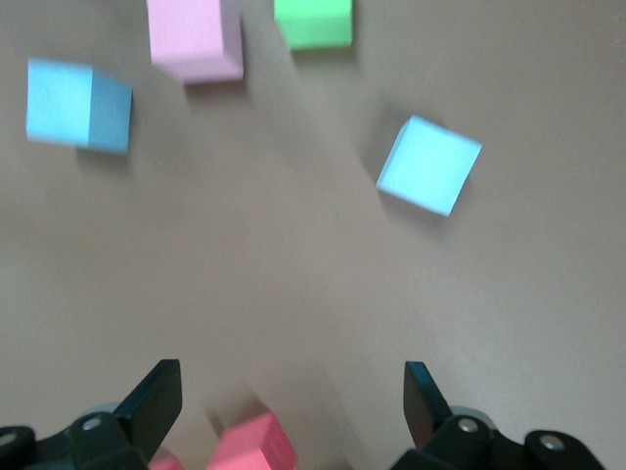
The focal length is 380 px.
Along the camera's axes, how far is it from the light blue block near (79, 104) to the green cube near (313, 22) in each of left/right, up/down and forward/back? Right by 20.2 cm, up by 6.1 cm, back by 1.7 cm
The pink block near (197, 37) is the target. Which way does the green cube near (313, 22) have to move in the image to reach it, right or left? Left
